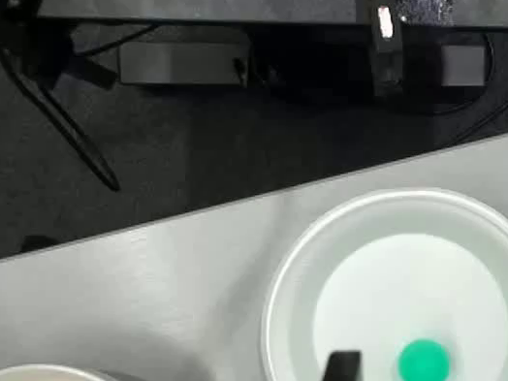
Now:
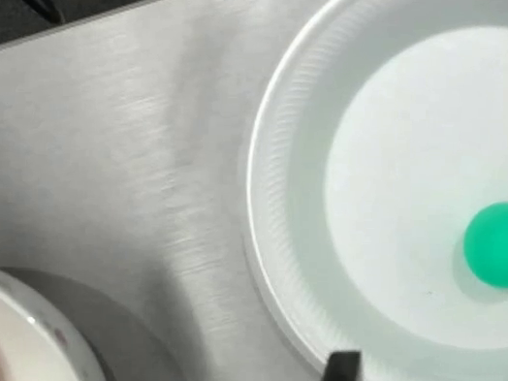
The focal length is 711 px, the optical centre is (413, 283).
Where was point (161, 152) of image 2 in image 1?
[210, 301]
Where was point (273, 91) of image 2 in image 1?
[286, 271]
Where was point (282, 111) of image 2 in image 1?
[290, 282]
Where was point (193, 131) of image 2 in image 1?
[232, 289]
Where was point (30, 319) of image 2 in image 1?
out of view
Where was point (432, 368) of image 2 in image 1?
out of view
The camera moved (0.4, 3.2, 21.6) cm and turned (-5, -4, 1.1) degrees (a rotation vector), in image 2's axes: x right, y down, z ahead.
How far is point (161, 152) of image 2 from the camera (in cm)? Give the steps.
Match in image 1: (210, 301)
Lens distortion: small
Corrected for the turn = (210, 301) rotated by (5, 4, -1.1) degrees = (262, 242)
Shift in x = 262 - 161 = 101 px
Pixels from centre = 262 - 413 = -151 px
Depth = (focal length * move right - pixels from centre * move ahead) / shift = (711 * 0.4 - (-151) * 21.6) / 101 = (284.4 - (-3261.6)) / 101 = 3546 / 101 = 35.1 cm
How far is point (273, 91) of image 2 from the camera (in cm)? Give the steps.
Match in image 1: (286, 271)
Lens distortion: small
Corrected for the turn = (286, 271) rotated by (5, 4, -1.1) degrees = (335, 211)
Shift in y = 211 - 91 = 120 px
Pixels from centre = 211 - 283 = -72 px
Depth = (focal length * move down - pixels from centre * move ahead) / shift = (711 * 3.2 - (-72) * 21.6) / 120 = (2275.2 - (-1555.2)) / 120 = 3830.4 / 120 = 31.9 cm
